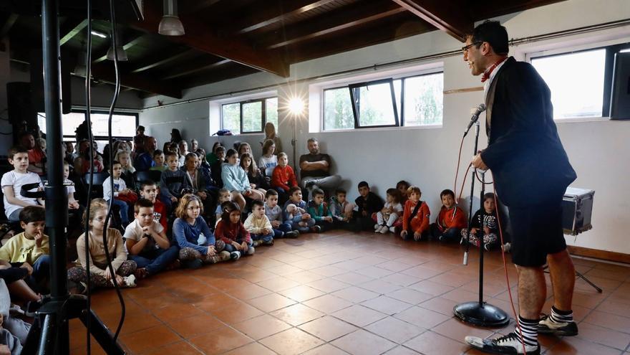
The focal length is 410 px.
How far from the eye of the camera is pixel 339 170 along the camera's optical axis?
21.2 feet

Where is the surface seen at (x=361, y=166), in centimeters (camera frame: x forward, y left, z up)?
(614, -70, 17)

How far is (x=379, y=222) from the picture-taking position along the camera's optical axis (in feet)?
18.1

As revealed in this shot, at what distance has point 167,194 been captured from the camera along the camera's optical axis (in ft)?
15.9

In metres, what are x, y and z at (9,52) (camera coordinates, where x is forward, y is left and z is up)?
(7.83, 5.89, 2.40)

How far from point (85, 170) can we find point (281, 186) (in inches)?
105

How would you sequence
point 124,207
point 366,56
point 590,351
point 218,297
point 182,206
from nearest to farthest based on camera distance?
point 590,351 < point 218,297 < point 182,206 < point 124,207 < point 366,56

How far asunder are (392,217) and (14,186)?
13.5 ft

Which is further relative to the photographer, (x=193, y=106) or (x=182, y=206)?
(x=193, y=106)

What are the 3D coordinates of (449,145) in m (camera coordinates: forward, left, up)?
(5.05, -1.68, 0.39)

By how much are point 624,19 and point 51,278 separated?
4731 millimetres

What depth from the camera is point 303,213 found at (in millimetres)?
5496

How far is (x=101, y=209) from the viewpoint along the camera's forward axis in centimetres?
308

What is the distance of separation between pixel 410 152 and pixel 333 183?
1369 mm

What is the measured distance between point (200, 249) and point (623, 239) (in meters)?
3.99

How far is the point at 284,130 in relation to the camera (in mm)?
7316

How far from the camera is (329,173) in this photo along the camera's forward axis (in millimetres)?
6559

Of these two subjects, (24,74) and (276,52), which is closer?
(276,52)

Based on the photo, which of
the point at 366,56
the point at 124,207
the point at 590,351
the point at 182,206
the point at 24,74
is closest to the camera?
the point at 590,351

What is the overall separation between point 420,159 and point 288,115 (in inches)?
108

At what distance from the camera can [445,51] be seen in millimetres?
4988

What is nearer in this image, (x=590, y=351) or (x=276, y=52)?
(x=590, y=351)

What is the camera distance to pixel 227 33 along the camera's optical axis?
6.10m
